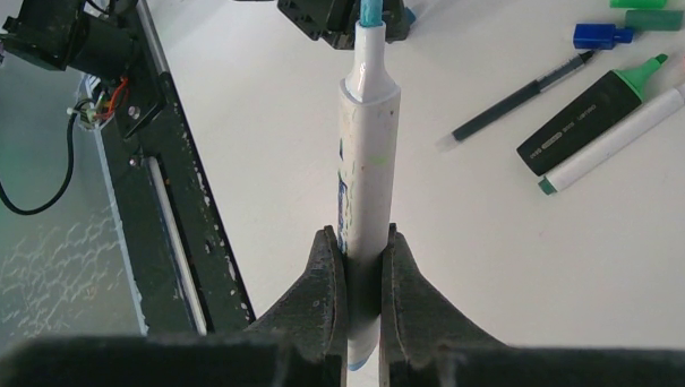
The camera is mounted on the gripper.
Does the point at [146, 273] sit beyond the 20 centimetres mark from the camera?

Yes.

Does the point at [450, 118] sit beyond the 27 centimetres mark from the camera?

Yes.

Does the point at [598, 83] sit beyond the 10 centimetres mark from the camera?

Yes.

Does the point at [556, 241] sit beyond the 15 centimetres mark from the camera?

Yes.

